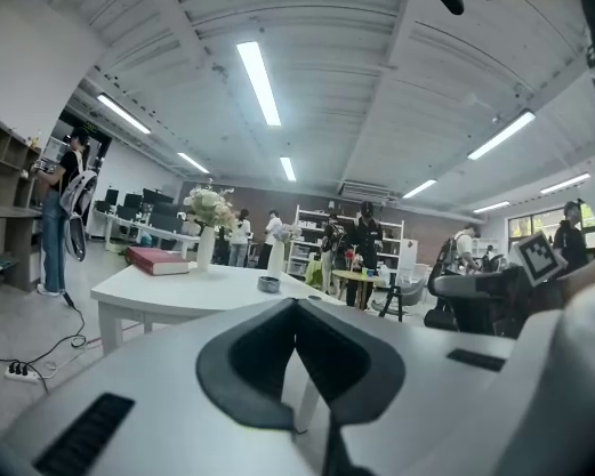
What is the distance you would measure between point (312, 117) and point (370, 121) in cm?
89.5

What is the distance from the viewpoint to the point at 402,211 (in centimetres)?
466.8

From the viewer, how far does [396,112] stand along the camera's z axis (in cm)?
182.3

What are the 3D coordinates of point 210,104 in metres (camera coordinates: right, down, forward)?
(-1.401, -2.120, 2.095)

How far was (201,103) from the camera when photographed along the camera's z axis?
205.0 cm

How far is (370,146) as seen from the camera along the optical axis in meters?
2.777

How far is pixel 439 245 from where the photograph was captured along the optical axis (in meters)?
4.402

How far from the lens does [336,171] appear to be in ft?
13.451

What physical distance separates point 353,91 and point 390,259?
13.966 feet

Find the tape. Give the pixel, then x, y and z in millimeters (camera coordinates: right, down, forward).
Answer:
(268, 284), at (-109, 182, 656)

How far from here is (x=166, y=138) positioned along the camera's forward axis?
288.8 centimetres

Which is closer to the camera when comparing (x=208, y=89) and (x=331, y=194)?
(x=208, y=89)

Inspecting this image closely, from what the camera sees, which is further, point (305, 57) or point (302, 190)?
point (302, 190)

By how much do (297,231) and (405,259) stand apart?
4.693m

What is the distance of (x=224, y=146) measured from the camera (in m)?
3.461

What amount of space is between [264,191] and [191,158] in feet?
7.346

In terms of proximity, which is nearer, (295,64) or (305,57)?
(305,57)

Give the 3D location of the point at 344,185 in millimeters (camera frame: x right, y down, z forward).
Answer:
(1275, -1404, 4431)
